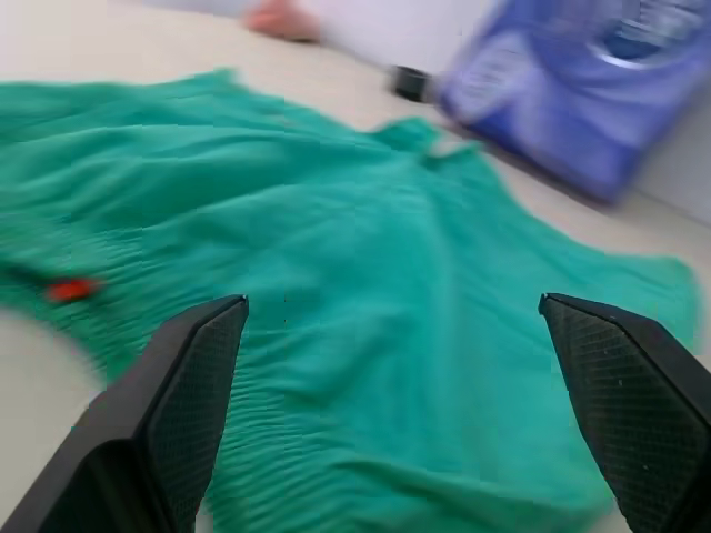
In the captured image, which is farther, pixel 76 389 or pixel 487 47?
pixel 487 47

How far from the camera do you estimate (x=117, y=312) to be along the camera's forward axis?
158 mm

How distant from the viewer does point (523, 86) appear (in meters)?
0.505

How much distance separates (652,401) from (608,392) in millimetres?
12

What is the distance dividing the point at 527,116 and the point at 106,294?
19.44 inches

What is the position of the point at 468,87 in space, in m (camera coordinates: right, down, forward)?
(0.147, -0.224, 0.542)

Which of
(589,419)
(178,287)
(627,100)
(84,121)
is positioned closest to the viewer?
(589,419)

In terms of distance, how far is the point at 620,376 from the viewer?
7.4 cm

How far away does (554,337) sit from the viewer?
3.89 inches

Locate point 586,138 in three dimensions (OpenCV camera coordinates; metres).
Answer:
(0.260, -0.142, 0.480)

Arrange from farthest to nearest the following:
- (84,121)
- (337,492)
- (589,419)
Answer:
1. (84,121)
2. (337,492)
3. (589,419)

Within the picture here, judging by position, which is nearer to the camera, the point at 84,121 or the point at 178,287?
the point at 178,287

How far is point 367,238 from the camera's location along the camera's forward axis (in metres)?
0.233

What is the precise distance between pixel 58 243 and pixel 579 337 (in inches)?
7.41

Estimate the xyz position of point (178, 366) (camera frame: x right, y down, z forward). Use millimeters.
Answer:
(-27, 16, 68)

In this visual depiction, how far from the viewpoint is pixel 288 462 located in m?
0.123

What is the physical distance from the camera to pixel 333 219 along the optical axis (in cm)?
23.8

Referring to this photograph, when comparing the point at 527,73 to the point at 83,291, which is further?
the point at 527,73

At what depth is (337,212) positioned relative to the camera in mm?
244

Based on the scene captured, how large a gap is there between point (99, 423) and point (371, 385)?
0.110m

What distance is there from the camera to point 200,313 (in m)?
0.084

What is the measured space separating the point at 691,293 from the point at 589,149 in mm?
243

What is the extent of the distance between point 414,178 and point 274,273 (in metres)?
0.162
